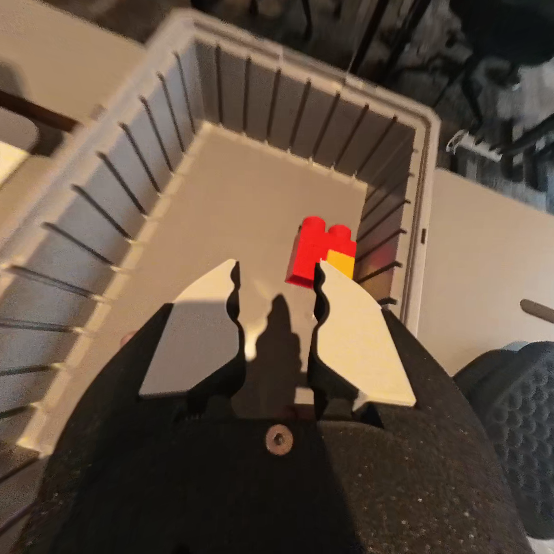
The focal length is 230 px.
The depth of pixel (86, 319) is 21.6cm.
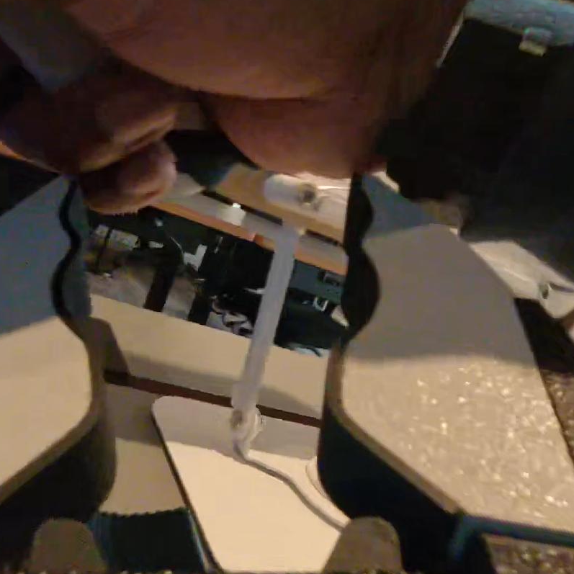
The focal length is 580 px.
The depth of pixel (200, 18) is 9.0cm.
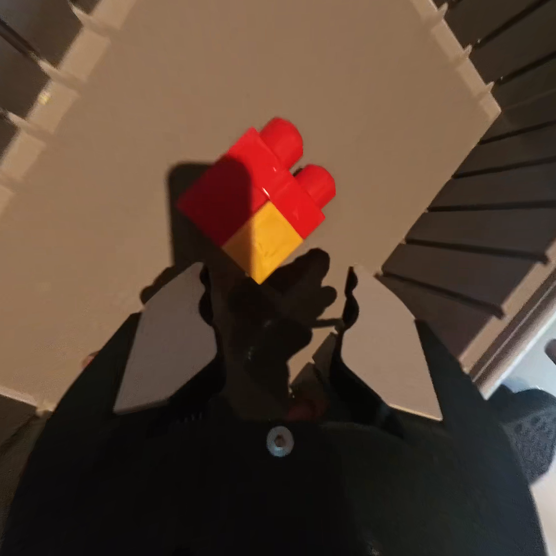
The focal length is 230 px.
The depth of pixel (12, 453) is 13.8cm.
